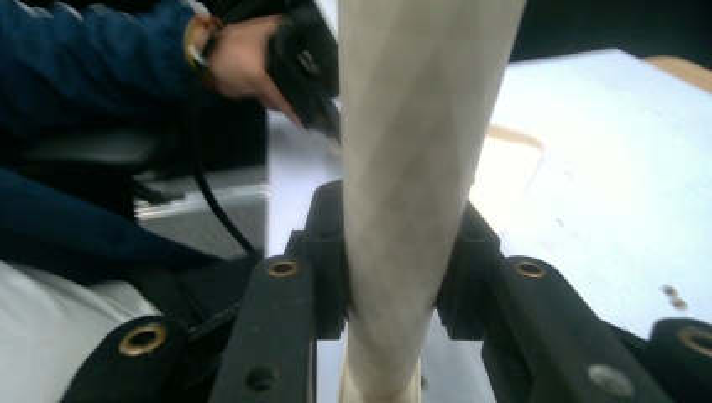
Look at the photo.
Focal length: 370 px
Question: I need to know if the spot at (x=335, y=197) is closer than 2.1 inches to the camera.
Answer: no

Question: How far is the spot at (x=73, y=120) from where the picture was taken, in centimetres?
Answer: Depth: 35.4 centimetres.

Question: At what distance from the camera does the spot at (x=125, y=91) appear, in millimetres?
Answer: It's about 339 millimetres away.

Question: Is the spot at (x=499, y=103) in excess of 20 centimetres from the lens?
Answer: yes

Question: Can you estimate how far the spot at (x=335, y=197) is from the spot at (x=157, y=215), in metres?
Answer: About 1.444 metres apart.

